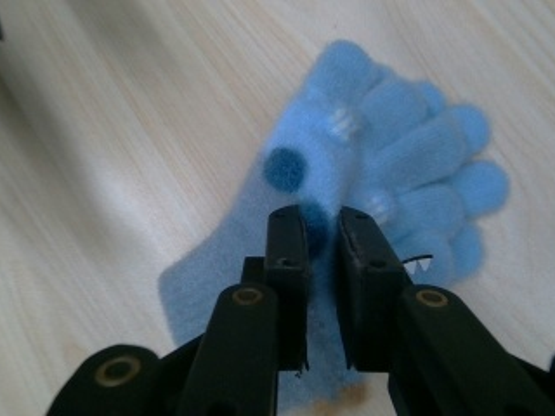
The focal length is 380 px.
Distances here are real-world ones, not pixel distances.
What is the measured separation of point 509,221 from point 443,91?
0.190 ft

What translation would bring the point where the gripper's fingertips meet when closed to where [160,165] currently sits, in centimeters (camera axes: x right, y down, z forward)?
(-5.9, -2.5, 5.0)

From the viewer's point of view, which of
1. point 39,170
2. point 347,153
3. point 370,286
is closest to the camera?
point 370,286

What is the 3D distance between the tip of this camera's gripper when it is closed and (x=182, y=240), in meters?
0.067

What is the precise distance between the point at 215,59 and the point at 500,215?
13.4 centimetres

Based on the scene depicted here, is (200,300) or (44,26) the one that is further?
(44,26)

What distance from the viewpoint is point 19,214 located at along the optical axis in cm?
16.6

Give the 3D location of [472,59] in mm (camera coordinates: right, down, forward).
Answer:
(80, -61, 153)

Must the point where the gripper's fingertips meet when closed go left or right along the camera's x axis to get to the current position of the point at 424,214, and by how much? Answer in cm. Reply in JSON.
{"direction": "right", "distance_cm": 3.5}

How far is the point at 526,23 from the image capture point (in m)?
0.153

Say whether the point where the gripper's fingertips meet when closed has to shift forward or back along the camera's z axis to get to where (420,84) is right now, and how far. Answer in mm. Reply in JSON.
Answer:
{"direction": "forward", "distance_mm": 34}

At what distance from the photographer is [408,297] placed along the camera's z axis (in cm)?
6.3

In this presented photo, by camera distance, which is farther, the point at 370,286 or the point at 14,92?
the point at 14,92

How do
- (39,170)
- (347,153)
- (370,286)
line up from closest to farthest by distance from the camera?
(370,286), (347,153), (39,170)

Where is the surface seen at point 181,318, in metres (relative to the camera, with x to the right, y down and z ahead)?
(-0.027, 0.031, 0.107)

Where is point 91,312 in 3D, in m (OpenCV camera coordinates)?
(-0.078, 0.044, 0.158)

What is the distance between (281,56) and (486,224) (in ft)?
0.355

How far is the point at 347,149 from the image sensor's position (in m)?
0.096

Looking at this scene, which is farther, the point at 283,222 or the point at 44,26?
the point at 44,26

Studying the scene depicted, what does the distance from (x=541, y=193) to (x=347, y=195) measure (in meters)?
0.099

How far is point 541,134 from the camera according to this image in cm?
14.7

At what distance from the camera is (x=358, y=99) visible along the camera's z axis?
0.337 ft

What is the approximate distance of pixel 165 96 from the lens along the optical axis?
0.166 m

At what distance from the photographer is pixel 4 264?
0.539ft

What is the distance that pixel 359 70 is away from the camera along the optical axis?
106mm

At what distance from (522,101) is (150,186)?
15.7cm

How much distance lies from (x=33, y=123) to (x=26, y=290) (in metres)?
0.074
